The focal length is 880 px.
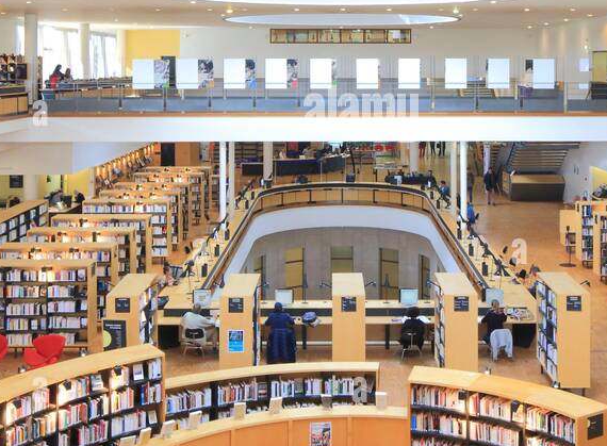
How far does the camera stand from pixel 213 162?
34.7 meters

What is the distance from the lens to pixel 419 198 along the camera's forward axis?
81.4 ft

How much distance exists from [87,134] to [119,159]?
12.8 m

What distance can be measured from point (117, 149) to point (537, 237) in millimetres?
11763

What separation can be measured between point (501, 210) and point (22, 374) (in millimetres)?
21411

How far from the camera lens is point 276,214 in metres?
24.7

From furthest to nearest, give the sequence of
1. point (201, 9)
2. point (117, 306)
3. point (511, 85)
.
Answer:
point (201, 9) → point (511, 85) → point (117, 306)

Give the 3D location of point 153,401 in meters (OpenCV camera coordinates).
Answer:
(-1.65, 1.98, 10.12)

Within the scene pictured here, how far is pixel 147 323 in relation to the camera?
14.5 meters

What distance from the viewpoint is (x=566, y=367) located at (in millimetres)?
12542

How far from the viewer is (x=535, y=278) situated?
1758 cm

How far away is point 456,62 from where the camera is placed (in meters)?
31.3

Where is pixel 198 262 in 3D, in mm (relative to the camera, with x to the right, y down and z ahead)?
(-2135, 790, 18447)

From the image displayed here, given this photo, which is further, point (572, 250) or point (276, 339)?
point (572, 250)

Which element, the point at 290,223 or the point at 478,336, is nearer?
the point at 478,336

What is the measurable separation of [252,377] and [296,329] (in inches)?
204

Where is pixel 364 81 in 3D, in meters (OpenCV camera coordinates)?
(1.40, -3.22, 19.83)

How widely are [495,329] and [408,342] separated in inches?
57.0

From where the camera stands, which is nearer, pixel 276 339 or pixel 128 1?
pixel 276 339

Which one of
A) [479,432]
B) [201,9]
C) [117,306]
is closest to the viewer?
[479,432]

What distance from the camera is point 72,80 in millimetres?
23133

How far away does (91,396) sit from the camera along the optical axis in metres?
9.78

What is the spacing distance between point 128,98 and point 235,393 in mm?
11169
